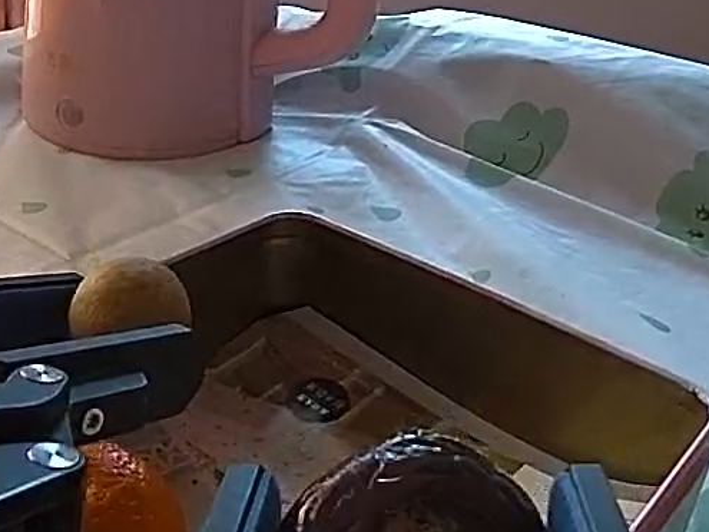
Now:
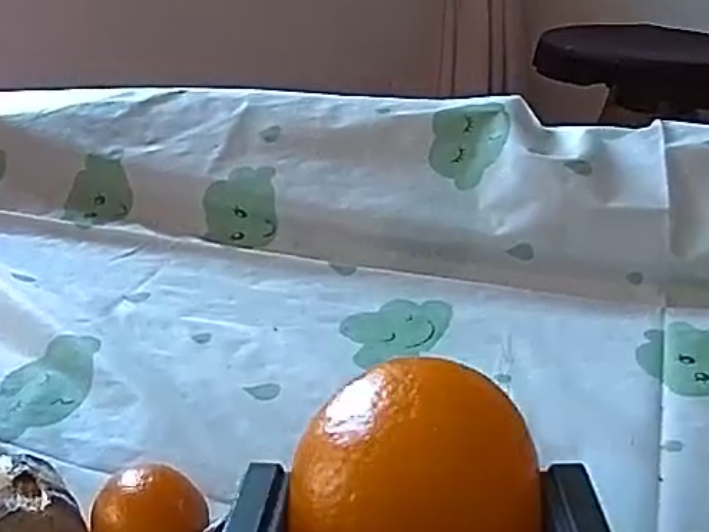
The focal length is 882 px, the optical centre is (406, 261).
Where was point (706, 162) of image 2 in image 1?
out of view
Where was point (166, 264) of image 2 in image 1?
out of view
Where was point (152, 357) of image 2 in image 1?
out of view
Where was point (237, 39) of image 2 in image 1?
out of view
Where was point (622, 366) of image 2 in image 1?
out of view
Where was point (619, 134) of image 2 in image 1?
out of view
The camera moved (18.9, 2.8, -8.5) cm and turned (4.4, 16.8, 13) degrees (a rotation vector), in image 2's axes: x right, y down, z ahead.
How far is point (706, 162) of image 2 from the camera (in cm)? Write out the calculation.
Match in image 1: out of view, so can't triangulate
Depth by eye ~ 42.5 cm
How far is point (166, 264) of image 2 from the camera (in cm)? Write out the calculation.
Match in image 1: out of view, so can't triangulate
Depth by eye ~ 43.1 cm
